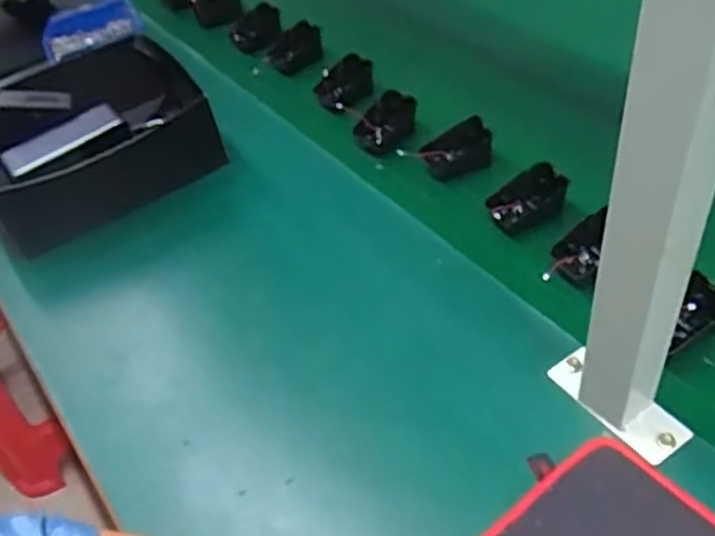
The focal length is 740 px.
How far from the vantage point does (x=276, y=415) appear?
561 millimetres

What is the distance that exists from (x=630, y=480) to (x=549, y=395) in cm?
8.3

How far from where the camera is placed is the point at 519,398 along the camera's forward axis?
54.3 centimetres

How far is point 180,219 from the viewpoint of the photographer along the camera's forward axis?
0.718 metres

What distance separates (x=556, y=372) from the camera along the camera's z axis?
1.794 feet

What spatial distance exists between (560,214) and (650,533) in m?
0.293

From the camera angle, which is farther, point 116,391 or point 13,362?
point 13,362

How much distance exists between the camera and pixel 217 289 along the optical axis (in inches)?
26.38

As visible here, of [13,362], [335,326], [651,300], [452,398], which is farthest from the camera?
[13,362]

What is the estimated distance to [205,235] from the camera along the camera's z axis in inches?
27.70

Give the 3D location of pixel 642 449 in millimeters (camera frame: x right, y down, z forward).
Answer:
(193, 123, 504)

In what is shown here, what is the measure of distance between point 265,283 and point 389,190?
6.22 inches

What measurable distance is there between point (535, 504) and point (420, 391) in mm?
125

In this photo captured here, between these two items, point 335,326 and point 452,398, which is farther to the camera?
point 335,326

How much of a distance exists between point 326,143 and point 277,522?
0.400 metres

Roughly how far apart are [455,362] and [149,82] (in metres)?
0.443

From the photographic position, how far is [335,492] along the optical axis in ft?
1.672

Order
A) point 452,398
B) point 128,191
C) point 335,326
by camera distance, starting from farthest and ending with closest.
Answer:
point 128,191 → point 335,326 → point 452,398

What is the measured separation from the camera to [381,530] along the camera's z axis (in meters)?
0.486

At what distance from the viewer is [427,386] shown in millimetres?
572

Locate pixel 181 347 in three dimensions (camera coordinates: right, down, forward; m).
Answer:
(-0.148, 0.066, 0.621)

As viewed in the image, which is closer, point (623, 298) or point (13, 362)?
point (623, 298)

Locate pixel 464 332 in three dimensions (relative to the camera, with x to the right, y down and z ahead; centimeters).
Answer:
(8.7, 5.3, 60.6)
